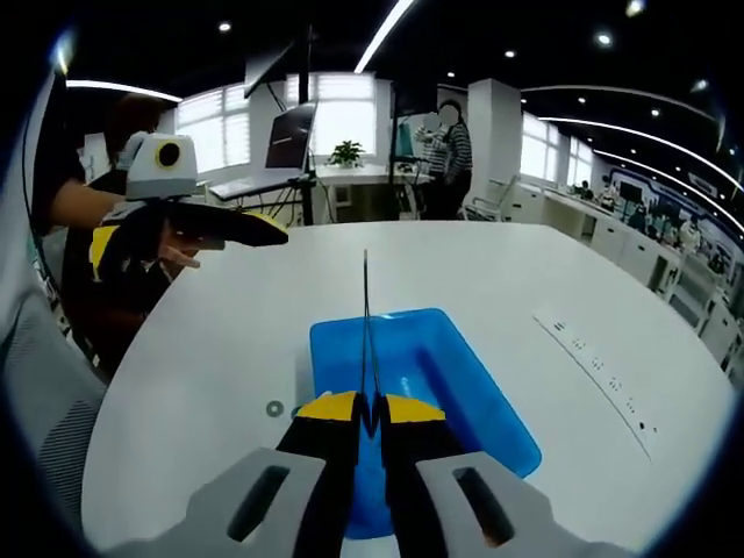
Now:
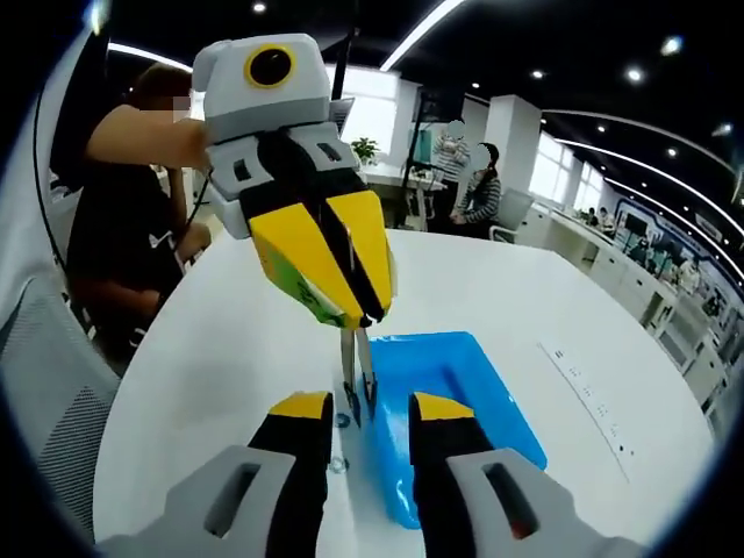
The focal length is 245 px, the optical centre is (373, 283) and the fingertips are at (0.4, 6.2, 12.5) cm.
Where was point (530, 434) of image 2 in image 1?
[518, 421]
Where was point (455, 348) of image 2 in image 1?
[426, 327]
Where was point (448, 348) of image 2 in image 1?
[418, 327]
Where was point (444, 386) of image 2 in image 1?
[418, 369]
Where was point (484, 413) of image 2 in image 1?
[464, 398]
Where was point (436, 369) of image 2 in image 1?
[408, 350]
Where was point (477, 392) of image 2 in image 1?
[455, 375]
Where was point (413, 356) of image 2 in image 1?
[381, 337]
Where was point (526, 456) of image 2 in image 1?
[504, 455]
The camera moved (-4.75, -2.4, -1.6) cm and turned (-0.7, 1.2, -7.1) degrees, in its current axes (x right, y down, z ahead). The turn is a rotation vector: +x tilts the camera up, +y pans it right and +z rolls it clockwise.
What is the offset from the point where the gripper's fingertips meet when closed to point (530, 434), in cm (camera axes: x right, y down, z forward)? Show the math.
In image 1: (518, 421)
Lens distortion: too large to triangulate
Depth: about 13.9 cm
Right of the camera: about 12.6 cm
Down from the camera: about 12.1 cm
From the fingertips = (right, down, depth) - fingertips = (12.6, 12.1, 13.9) - (0.4, 6.2, 12.5) = (12.2, 5.9, 1.4) cm
Would closing now pinch that exact spot? no
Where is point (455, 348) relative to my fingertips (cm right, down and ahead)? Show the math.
In image 1: (426, 327)
Lens distortion: too large to triangulate
Depth: about 24.6 cm
Right of the camera: about 8.7 cm
Down from the camera: about 6.9 cm
From the fingertips = (right, down, depth) - fingertips = (8.7, 6.9, 24.6) - (0.4, 6.2, 12.5) = (8.3, 0.7, 12.1) cm
Would closing now pinch that exact spot? no
